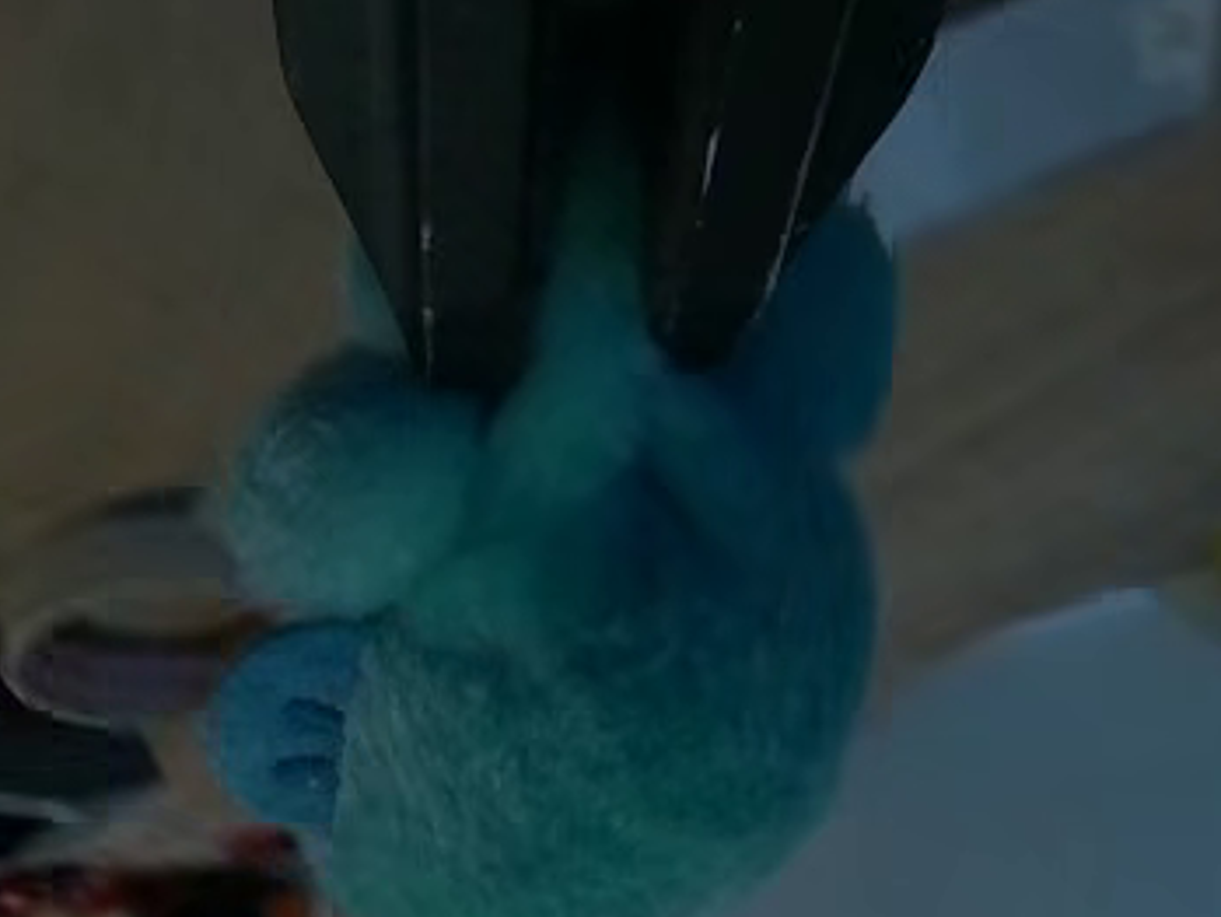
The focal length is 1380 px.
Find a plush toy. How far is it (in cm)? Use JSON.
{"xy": [568, 687], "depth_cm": 9.5}
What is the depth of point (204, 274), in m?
0.28
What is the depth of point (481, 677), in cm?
9.8
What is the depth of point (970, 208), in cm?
30.8
